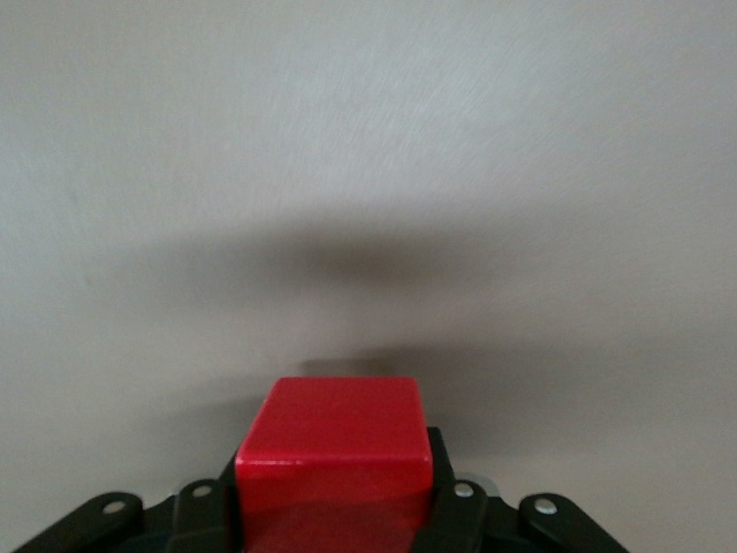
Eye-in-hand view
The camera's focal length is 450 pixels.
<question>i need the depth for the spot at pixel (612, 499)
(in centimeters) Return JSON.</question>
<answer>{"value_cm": 19.1}</answer>
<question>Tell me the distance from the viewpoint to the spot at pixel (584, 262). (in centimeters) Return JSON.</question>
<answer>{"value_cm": 17.0}</answer>
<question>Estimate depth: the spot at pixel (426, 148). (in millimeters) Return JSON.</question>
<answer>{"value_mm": 162}</answer>
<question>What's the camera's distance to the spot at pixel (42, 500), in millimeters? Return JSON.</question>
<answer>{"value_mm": 193}</answer>
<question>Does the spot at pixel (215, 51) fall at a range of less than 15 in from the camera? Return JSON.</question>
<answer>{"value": true}</answer>
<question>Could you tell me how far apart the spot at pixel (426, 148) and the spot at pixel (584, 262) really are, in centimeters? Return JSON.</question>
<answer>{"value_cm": 7.4}</answer>
